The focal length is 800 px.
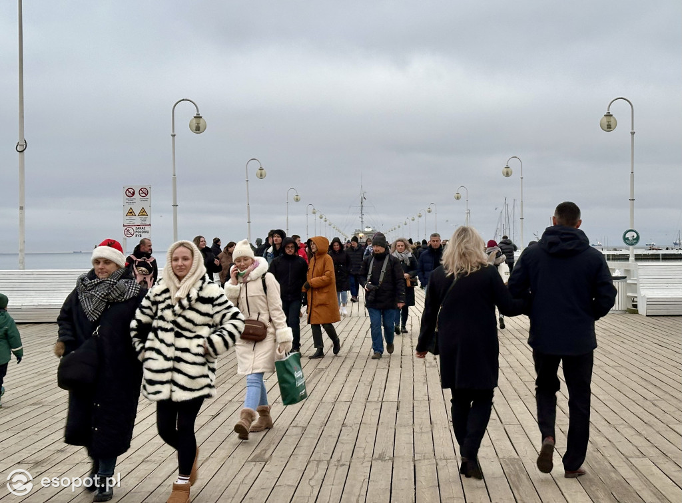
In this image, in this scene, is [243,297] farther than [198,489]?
Yes

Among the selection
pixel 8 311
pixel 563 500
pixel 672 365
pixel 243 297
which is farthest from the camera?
pixel 8 311

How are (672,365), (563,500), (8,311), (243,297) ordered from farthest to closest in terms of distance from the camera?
(8,311)
(672,365)
(243,297)
(563,500)

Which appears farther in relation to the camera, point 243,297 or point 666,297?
point 666,297

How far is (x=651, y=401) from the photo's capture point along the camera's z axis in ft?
27.0

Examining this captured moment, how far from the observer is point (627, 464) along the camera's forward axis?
5809 mm

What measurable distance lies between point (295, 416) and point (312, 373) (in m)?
2.77

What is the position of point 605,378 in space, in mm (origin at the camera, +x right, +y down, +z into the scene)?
(3233, 1558, 9750)

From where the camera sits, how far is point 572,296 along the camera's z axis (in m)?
5.39

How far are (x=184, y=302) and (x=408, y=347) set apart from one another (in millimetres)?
8397

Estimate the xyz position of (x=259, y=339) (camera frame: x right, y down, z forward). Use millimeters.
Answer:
(-711, 769, 6957)

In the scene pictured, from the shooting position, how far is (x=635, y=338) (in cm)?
1398

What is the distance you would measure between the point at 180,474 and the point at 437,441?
243 centimetres

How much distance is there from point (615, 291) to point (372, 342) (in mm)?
7080

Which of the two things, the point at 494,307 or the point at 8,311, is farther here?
the point at 8,311

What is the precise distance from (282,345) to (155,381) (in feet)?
6.55

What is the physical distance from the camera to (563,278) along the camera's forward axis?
5.43 m

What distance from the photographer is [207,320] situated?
513 centimetres

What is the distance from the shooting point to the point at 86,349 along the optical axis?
4961mm

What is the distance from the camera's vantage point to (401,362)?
11.4m

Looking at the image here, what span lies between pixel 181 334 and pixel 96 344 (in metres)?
0.53

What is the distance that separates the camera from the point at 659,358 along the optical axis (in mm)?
11469

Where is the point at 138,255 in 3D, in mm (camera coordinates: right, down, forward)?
(-3422, 73, 13516)
